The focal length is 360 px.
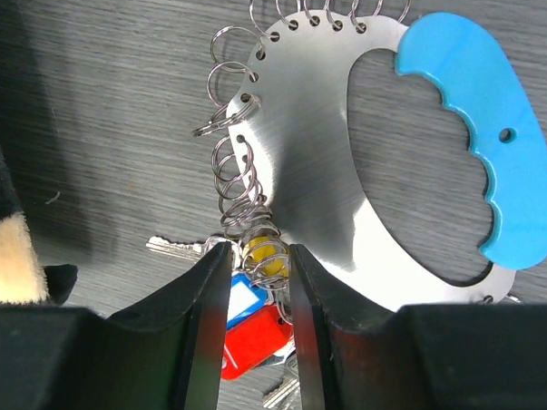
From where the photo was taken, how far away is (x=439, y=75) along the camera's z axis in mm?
148

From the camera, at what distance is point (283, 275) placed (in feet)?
0.59

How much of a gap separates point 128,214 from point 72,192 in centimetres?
3.4

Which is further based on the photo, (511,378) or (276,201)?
(276,201)

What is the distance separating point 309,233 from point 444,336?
0.14 meters

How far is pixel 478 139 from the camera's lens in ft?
0.50

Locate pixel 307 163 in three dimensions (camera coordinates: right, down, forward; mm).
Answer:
(16, -19, 168)

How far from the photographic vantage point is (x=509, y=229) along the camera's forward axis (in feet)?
0.52

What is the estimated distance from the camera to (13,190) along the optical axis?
15.0cm

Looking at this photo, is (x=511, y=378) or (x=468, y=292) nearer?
(x=511, y=378)

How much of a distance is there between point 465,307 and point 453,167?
14.1cm

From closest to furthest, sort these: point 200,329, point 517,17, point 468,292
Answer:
point 200,329, point 517,17, point 468,292

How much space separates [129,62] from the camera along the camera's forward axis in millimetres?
170

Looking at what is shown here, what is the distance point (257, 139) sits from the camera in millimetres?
168

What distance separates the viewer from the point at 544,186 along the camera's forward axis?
152 mm

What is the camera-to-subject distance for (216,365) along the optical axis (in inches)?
3.58

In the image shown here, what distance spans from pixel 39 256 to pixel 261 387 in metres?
0.15

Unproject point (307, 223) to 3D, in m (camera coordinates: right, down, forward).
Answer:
(0.016, 0.009, 0.175)

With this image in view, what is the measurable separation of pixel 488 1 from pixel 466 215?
88 millimetres

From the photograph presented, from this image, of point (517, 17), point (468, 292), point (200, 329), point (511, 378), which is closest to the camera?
point (511, 378)

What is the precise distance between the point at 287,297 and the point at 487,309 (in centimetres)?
15.6

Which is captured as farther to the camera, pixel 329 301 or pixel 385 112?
pixel 385 112

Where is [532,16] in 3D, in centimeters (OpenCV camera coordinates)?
(10.2, -7.4, 14.2)
